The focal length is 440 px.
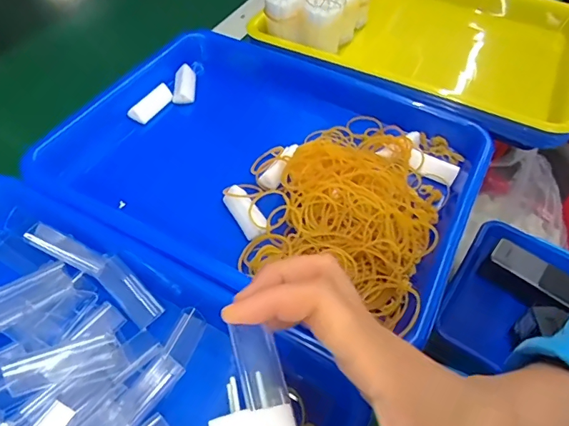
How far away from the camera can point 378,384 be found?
0.581ft

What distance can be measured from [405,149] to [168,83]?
0.250 metres

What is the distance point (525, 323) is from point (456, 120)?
1.112 feet

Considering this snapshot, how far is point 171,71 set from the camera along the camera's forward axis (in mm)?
449

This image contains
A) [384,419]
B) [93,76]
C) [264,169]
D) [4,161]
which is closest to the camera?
[384,419]

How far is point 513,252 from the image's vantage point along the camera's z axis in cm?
64.0

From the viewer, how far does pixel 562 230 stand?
1.104 m

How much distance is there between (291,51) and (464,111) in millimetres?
174

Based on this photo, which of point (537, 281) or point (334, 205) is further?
point (537, 281)

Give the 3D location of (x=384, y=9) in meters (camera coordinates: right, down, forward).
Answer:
(0.134, -0.273, 0.583)

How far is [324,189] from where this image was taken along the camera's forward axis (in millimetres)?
323

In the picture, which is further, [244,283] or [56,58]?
[56,58]

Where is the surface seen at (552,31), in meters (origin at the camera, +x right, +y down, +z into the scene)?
(0.324, -0.219, 0.526)

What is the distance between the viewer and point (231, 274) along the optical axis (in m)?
0.285

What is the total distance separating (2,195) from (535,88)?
26.42 inches

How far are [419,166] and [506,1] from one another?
1.033 feet

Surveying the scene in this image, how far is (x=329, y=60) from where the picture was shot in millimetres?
421

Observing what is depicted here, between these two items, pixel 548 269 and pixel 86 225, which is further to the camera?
pixel 548 269

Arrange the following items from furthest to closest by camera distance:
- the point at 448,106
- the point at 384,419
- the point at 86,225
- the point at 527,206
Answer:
the point at 527,206 → the point at 448,106 → the point at 86,225 → the point at 384,419

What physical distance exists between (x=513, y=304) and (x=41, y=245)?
0.611 meters

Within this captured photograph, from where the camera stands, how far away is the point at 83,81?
1.450 metres

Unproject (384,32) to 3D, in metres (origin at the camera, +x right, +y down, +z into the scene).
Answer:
(0.141, -0.253, 0.609)

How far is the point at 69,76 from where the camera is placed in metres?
1.418
